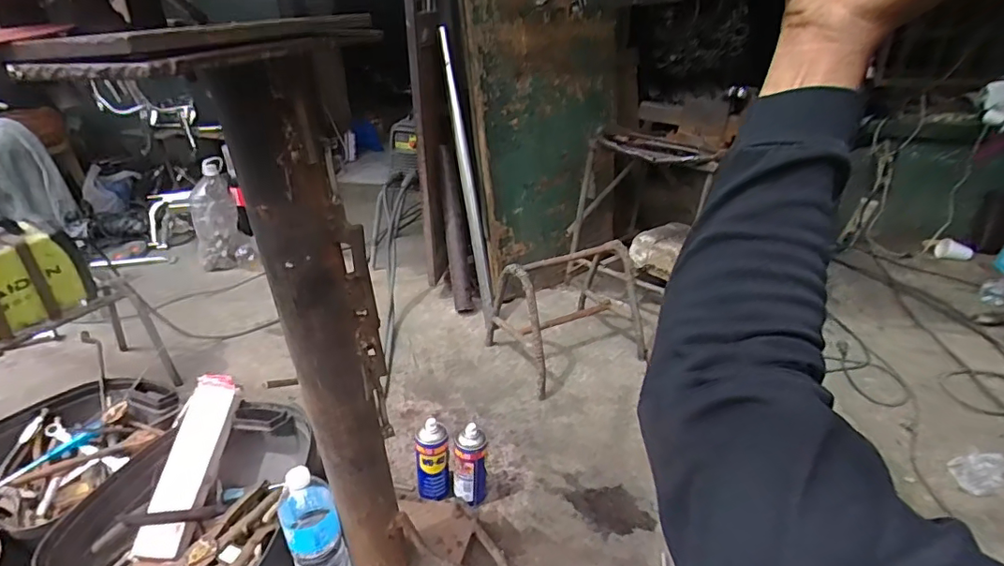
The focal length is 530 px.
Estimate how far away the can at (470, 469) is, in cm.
105.0
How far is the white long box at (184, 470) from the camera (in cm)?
101.8
